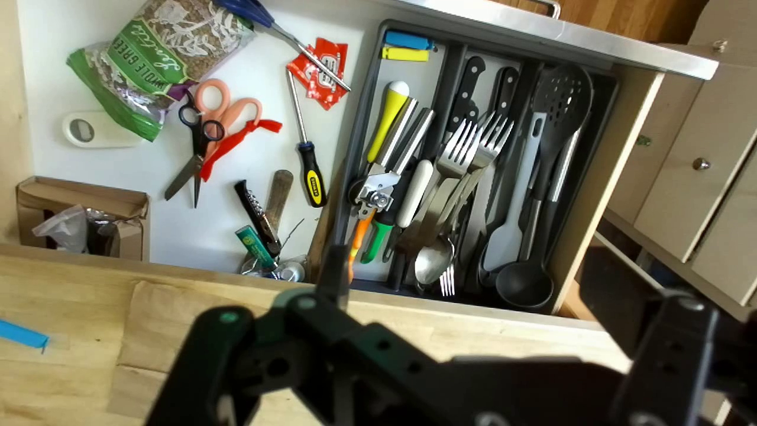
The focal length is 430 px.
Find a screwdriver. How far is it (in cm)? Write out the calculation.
Position in the image: (308, 168)
Edges: (289, 71), (319, 207)
Size in pixels = sqrt((319 - 289)**2 + (207 - 71)**2) = 139 px
True size ~ 18.8 cm
Distance = focal length * true size / size in pixels = 430 * 18.8 / 139 = 58.2 cm
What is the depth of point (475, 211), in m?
0.645
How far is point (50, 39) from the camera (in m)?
0.527
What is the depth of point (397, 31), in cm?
52.8
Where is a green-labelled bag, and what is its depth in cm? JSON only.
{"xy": [159, 58], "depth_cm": 49.4}
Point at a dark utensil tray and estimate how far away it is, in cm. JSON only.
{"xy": [362, 136], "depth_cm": 59.4}
